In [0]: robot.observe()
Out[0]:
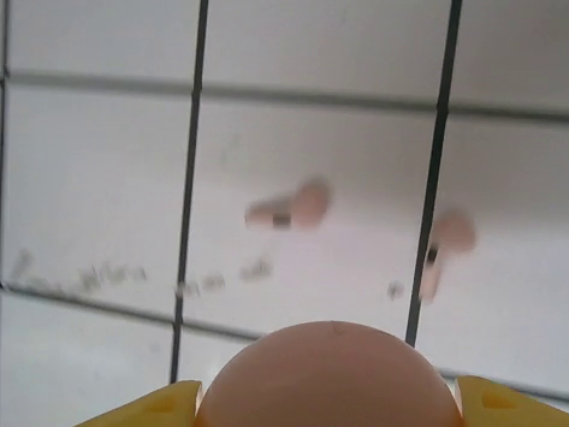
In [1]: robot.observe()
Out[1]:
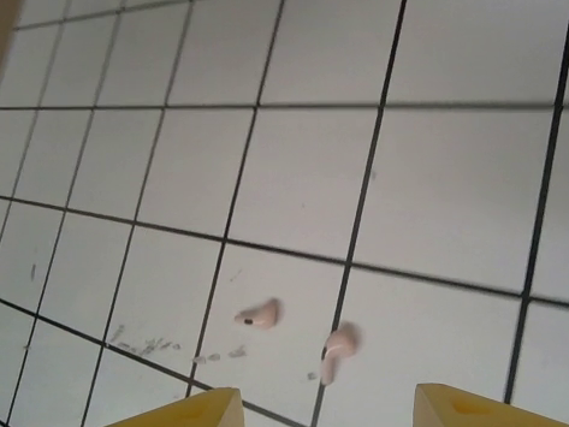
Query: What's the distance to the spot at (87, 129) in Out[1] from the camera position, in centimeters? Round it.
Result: Estimated at 47 cm.
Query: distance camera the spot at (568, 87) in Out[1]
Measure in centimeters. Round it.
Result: The camera is 24 cm from the spot at (568, 87) in Out[1].
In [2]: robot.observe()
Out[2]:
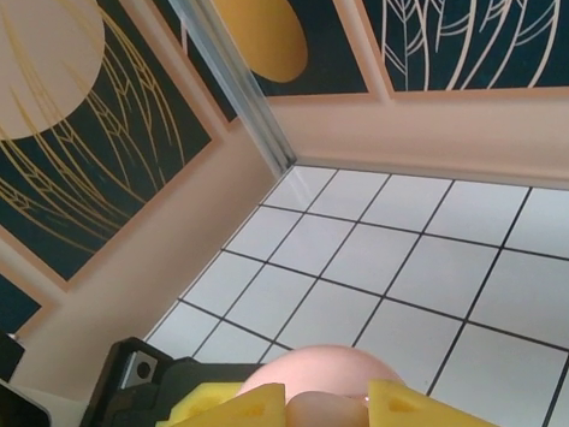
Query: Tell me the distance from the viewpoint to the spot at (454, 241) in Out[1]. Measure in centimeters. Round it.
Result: Looks like 25 cm.
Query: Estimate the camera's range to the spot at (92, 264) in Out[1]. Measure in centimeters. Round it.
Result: Approximately 42 cm.
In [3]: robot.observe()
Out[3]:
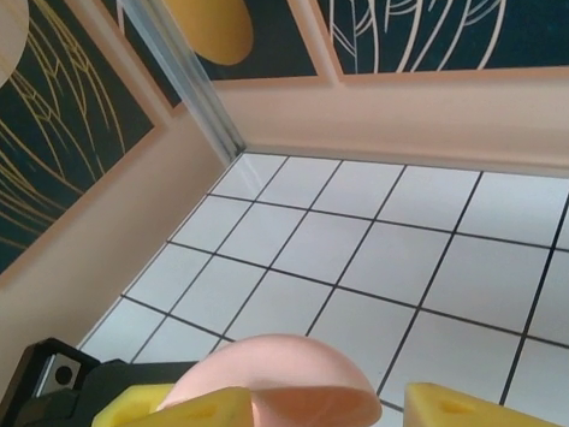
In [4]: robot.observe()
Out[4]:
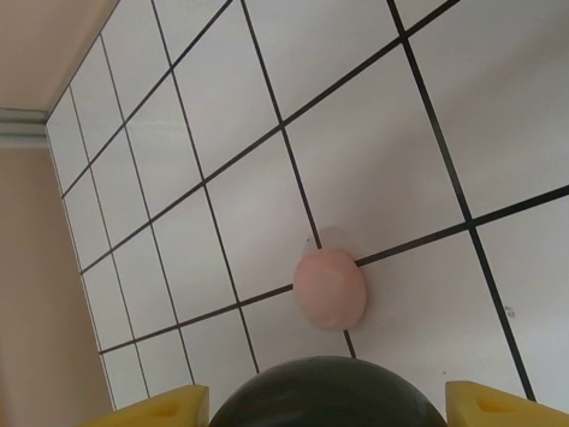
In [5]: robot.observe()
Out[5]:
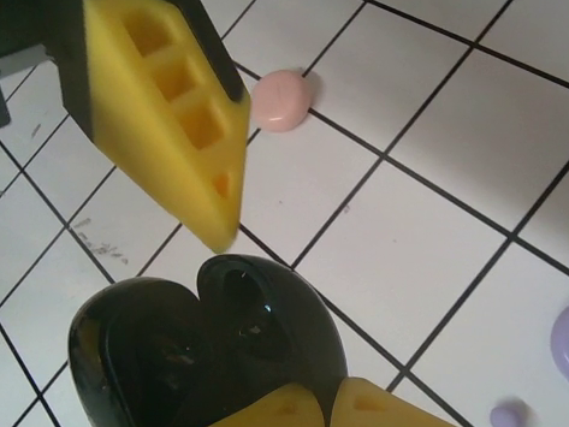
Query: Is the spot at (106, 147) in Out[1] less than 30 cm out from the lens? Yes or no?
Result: no
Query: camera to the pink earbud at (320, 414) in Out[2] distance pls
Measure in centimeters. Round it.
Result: Approximately 8 cm.
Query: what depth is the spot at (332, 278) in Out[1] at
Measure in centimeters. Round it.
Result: I'd estimate 29 cm.
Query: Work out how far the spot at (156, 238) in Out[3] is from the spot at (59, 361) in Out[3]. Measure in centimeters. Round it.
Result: Close to 59 cm.
